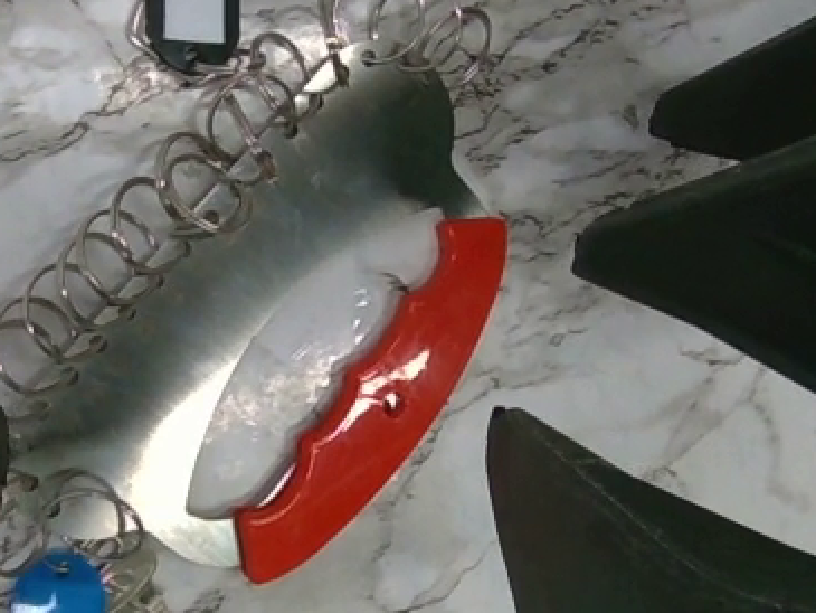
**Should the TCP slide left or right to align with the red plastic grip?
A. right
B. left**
A.

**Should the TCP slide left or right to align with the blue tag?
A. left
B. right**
A.

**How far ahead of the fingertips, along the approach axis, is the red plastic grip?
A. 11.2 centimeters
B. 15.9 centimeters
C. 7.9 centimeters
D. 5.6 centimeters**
D.

